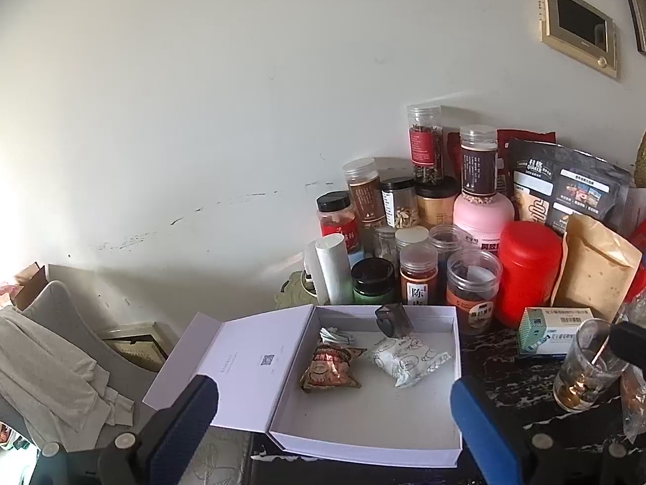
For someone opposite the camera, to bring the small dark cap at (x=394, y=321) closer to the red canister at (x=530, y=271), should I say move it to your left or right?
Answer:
left
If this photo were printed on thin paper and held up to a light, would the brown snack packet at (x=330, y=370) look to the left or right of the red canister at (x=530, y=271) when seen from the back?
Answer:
right
